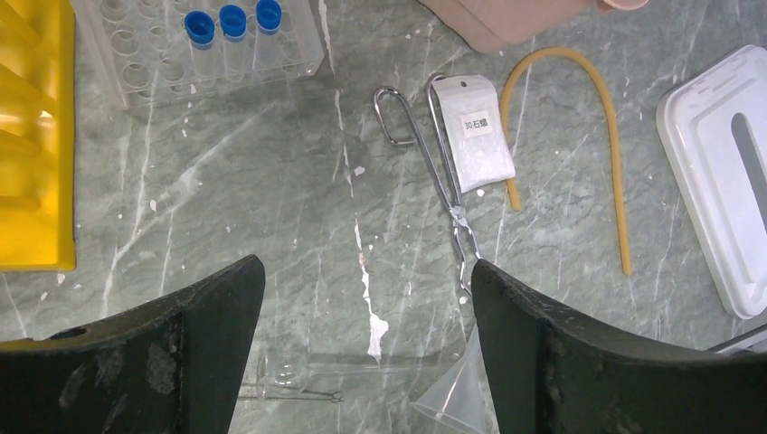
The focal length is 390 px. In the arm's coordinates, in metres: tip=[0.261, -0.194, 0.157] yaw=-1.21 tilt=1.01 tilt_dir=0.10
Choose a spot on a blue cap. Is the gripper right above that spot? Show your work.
Blue cap: pixel (269, 24)
Going straight down, the gripper lands at: (298, 255)
Error right in the image: about -0.033 m
Error up in the image: about 0.123 m
Image right, in the arm's axes = (cos(yaw), sin(yaw)) = (cos(-1.21), sin(-1.21)) = (0.353, -0.936)
Image up, in the arm's axes = (-sin(yaw), cos(yaw)) = (0.936, 0.353)
Move = error right * image right + error up * image up = -0.033 * (0.353, -0.936) + 0.123 * (0.936, 0.353) = (0.103, 0.074) m
New position = tip + move = (0.261, -0.194) + (0.103, 0.074) = (0.364, -0.120) m
Distance to move = sqrt(0.103^2 + 0.074^2) = 0.127 m
Lined up (within 0.02 m)? 0.127 >= 0.02, so no
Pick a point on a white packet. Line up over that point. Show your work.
White packet: pixel (467, 94)
Going straight down, the gripper lands at: (298, 255)
Error right in the image: about 0.135 m
Error up in the image: about 0.136 m
Image right, in the arm's axes = (cos(yaw), sin(yaw)) = (cos(-1.21), sin(-1.21)) = (0.353, -0.936)
Image up, in the arm's axes = (-sin(yaw), cos(yaw)) = (0.936, 0.353)
Move = error right * image right + error up * image up = 0.135 * (0.353, -0.936) + 0.136 * (0.936, 0.353) = (0.175, -0.078) m
New position = tip + move = (0.261, -0.194) + (0.175, -0.078) = (0.436, -0.272) m
Distance to move = sqrt(0.175^2 + (-0.078)^2) = 0.192 m
Lined up already (within 0.02 m)? 0.192 >= 0.02, so no
